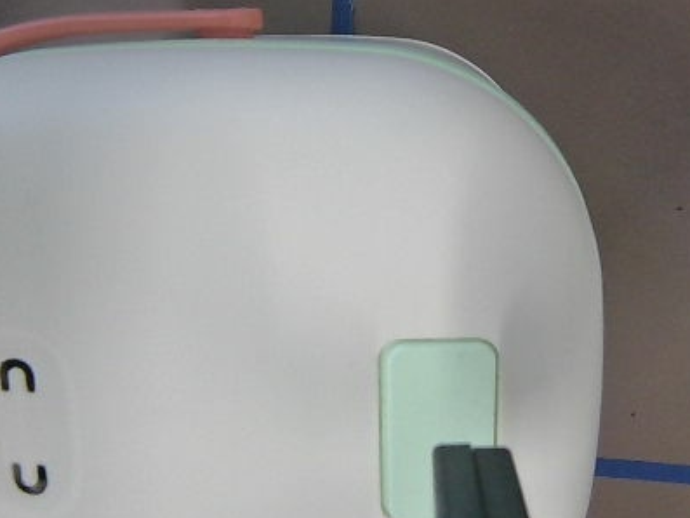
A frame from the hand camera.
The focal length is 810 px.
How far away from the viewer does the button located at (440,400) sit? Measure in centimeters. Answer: 17.9 centimeters
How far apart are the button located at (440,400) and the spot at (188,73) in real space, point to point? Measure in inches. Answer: 3.5 inches
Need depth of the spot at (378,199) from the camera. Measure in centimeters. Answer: 16.9 centimeters
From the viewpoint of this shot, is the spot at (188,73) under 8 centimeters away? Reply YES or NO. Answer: NO
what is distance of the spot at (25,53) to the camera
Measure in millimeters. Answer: 190 millimeters
